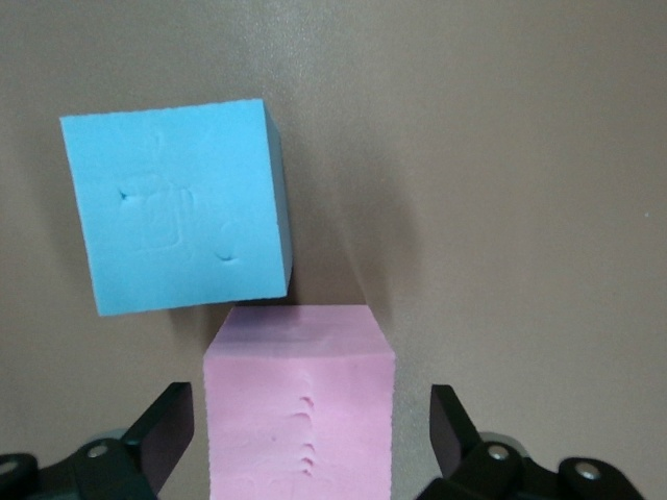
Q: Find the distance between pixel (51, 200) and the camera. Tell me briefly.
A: I'd estimate 175 millimeters.
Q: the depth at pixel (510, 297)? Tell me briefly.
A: Around 198 millimeters.
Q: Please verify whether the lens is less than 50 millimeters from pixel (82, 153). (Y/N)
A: N
